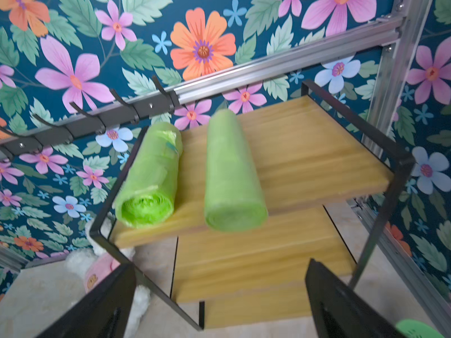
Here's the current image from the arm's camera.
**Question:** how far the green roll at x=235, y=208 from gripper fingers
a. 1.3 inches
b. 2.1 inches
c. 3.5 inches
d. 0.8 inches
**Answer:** b

